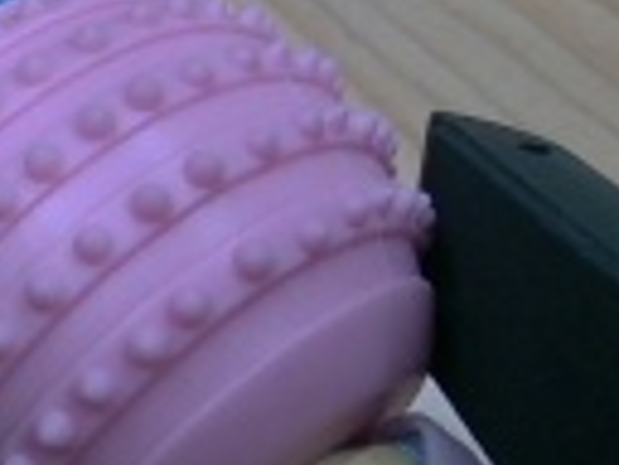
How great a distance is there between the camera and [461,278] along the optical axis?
97 millimetres

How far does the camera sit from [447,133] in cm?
10.0

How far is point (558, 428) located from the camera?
0.285ft

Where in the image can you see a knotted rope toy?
[132,297]

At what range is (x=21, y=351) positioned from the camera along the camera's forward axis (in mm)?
77

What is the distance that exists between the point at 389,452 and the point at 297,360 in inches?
0.45

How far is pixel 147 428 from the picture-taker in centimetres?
7.7

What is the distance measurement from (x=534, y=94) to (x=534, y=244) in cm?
11.5

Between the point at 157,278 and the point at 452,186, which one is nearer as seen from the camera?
the point at 157,278

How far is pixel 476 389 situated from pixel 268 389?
23 millimetres

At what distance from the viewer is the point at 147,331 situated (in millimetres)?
76

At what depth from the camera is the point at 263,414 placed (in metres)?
0.080

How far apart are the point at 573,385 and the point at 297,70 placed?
0.033 metres

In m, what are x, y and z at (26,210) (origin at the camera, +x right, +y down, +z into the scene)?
(-0.021, -0.002, 0.079)

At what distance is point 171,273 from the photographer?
0.078 meters

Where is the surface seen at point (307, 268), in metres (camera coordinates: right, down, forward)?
(-0.001, 0.003, 0.083)
